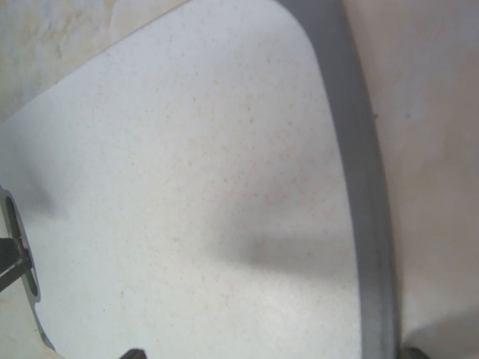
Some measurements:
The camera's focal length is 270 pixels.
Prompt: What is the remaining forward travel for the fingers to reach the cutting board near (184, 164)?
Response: approximately 5.4 centimeters

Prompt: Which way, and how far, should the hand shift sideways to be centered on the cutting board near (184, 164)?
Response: left: 4.2 centimeters

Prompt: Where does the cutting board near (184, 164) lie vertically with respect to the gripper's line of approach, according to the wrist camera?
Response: up: 4.4 centimeters

